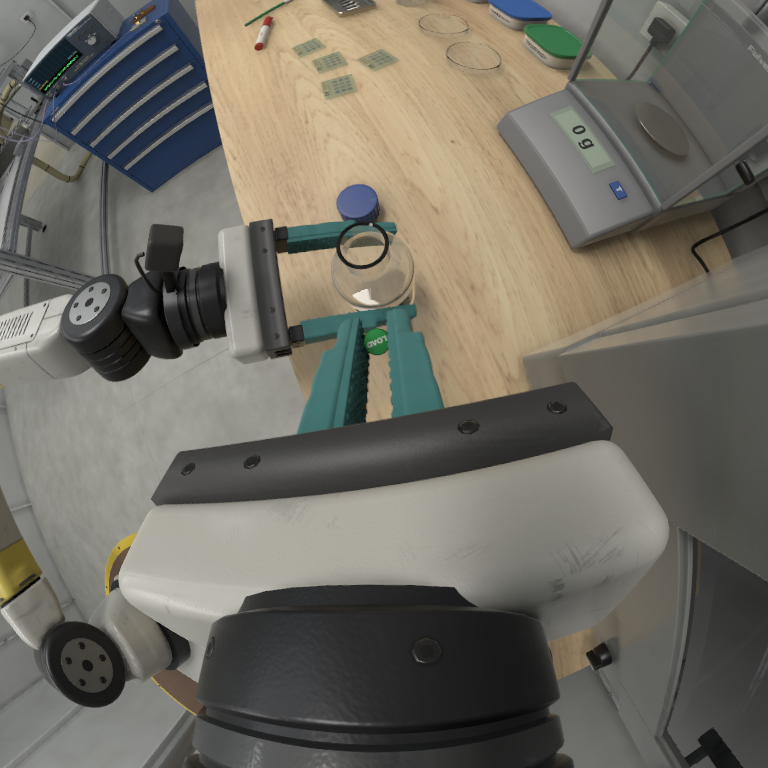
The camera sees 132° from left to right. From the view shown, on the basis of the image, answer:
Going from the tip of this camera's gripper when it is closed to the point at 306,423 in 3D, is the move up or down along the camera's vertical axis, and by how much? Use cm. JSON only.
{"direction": "down", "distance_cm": 4.0}

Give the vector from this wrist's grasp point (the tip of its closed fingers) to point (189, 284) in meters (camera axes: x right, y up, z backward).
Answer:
(-0.144, 0.048, -0.033)

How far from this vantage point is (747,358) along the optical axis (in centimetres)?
5.8

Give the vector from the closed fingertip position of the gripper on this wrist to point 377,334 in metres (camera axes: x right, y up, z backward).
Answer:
(0.000, -0.003, 0.014)

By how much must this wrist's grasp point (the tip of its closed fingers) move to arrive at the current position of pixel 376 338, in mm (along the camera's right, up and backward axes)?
(0, -5, 14)

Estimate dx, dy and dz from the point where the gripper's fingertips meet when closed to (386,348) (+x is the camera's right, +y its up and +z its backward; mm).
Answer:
(5, -10, 14)

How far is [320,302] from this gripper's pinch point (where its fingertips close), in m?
0.206

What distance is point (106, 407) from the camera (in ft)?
4.577

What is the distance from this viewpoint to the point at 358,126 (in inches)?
14.19

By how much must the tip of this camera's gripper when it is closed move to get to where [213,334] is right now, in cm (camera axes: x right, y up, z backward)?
(-13.2, 1.1, -5.6)

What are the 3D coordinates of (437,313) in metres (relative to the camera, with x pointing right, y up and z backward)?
(0.058, 0.077, -0.355)

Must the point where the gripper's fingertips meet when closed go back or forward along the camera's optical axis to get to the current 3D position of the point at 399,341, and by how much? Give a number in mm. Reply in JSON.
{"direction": "back", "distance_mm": 46}

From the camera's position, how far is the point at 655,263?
1.063 ft

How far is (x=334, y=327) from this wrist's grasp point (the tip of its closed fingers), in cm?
8.6

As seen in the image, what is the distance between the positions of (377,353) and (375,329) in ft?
0.040

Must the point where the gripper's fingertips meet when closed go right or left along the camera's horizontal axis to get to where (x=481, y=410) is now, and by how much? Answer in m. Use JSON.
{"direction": "right", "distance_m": 0.025}

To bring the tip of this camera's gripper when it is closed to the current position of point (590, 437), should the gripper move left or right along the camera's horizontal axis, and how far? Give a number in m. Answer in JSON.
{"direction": "right", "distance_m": 0.045}

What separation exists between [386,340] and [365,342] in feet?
0.036

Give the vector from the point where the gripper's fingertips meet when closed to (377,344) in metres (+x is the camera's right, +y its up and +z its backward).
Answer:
(0.000, -0.008, 0.014)

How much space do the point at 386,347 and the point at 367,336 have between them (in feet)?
0.037
